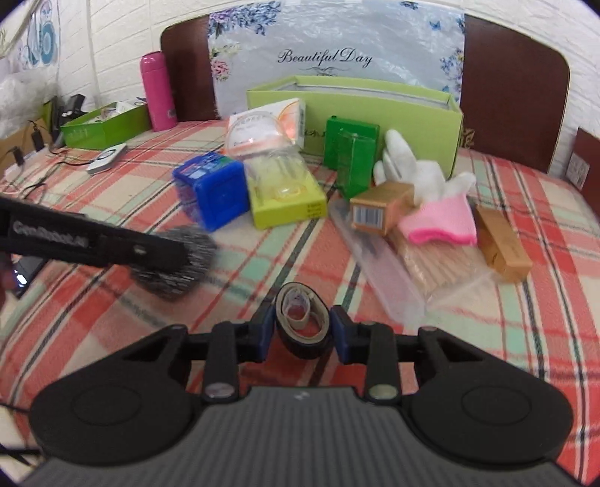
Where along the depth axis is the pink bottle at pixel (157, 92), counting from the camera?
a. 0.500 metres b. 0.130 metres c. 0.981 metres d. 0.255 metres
a
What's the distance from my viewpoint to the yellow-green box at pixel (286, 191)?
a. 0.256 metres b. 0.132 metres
a
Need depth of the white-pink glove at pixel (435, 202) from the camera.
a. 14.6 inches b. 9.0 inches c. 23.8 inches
b
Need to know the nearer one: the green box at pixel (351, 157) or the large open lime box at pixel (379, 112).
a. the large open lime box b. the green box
b
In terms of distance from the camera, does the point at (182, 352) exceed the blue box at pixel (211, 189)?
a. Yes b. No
b
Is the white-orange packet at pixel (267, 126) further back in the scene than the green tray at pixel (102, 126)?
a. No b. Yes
a
